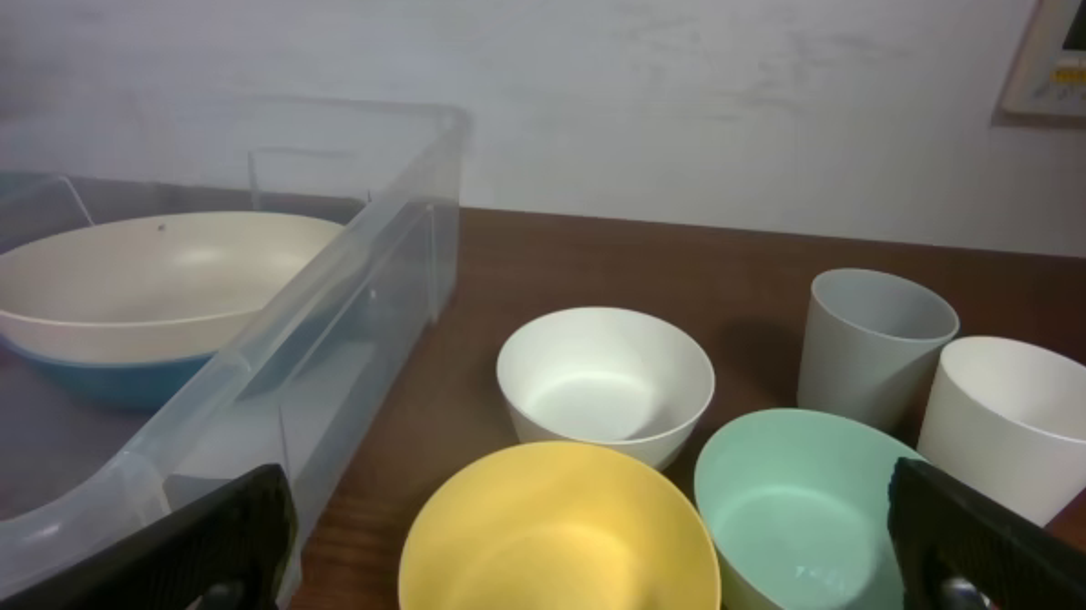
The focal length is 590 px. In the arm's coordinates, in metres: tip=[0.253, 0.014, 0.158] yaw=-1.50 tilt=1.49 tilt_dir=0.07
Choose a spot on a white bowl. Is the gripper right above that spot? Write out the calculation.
White bowl: at (605, 372)
Spot straight below the gripper: below the picture
Gap right in the picture: about 0.025 m
Gap up in the picture: about 0.238 m
Picture right, in the arm's axes = (cos(yaw), sin(yaw)) = (cos(-1.50), sin(-1.50)) = (0.071, -0.997)
Picture up, in the arm's axes = (-sin(yaw), cos(yaw)) = (0.997, 0.071)
Move = gap right * picture right + gap up * picture up = 0.025 * (0.071, -0.997) + 0.238 * (0.997, 0.071) = (0.239, -0.008) m
Goal = tip + move = (0.253, 0.014) + (0.239, -0.008) = (0.492, 0.006) m
Length of the move = sqrt(0.239^2 + (-0.008)^2) = 0.239 m
Lined up (within 0.02 m)? 0.239 >= 0.02, so no
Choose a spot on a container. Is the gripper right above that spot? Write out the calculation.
Container: at (338, 161)
Spot straight below the gripper: below the picture
Gap right in the picture: about -0.187 m
Gap up in the picture: about 0.381 m
Picture right, in the arm's axes = (cos(yaw), sin(yaw)) = (cos(-1.50), sin(-1.50)) = (0.071, -0.997)
Picture up, in the arm's axes = (-sin(yaw), cos(yaw)) = (0.997, 0.071)
Move = gap right * picture right + gap up * picture up = -0.187 * (0.071, -0.997) + 0.381 * (0.997, 0.071) = (0.367, 0.213) m
Goal = tip + move = (0.253, 0.014) + (0.367, 0.213) = (0.620, 0.227) m
Length of the move = sqrt(0.367^2 + 0.213^2) = 0.424 m
Lined up (within 0.02 m)? 0.424 >= 0.02, so no
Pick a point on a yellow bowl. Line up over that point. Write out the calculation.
Yellow bowl: at (556, 528)
Spot straight below the gripper: below the picture
Gap right in the picture: about -0.002 m
Gap up in the picture: about 0.120 m
Picture right, in the arm's axes = (cos(yaw), sin(yaw)) = (cos(-1.50), sin(-1.50)) = (0.071, -0.997)
Picture up, in the arm's axes = (-sin(yaw), cos(yaw)) = (0.997, 0.071)
Move = gap right * picture right + gap up * picture up = -0.002 * (0.071, -0.997) + 0.120 * (0.997, 0.071) = (0.119, 0.011) m
Goal = tip + move = (0.253, 0.014) + (0.119, 0.011) = (0.372, 0.025) m
Length of the move = sqrt(0.119^2 + 0.011^2) = 0.120 m
Lined up already (within 0.02 m)? 0.120 >= 0.02, so no
